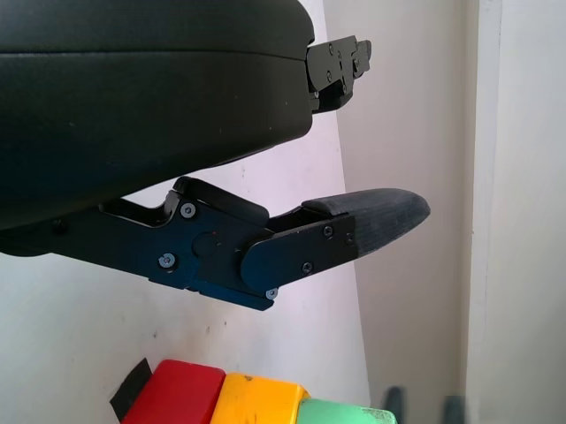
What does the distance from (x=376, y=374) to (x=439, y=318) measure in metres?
0.216

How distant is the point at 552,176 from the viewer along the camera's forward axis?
497mm

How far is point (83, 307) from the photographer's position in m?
0.167

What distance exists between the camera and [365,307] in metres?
0.702

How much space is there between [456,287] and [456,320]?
0.239ft

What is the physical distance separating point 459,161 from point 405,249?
17.9 cm

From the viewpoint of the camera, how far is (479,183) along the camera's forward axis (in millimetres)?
513

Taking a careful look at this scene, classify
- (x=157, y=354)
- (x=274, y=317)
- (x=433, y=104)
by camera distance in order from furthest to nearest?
(x=433, y=104) → (x=274, y=317) → (x=157, y=354)

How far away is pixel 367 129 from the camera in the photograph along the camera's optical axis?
56.2 cm

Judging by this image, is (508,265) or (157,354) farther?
(508,265)

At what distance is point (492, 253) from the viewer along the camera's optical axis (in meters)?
0.566

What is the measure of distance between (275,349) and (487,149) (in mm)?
402

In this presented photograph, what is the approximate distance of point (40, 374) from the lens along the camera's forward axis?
5.82 inches

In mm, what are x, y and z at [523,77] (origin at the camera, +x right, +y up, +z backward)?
(327, 179, -467)

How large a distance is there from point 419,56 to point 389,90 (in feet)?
0.197

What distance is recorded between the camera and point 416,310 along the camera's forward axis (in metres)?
0.662

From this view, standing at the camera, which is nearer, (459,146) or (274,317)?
(274,317)

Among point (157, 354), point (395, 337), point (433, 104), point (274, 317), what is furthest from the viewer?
point (395, 337)

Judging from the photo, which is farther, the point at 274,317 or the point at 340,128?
the point at 340,128

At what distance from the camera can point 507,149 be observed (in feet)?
1.654

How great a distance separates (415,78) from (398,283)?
36.3 centimetres

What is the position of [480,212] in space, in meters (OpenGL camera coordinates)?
(0.306, -0.005, -0.530)

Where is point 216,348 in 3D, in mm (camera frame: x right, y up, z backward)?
(-51, -109, -269)
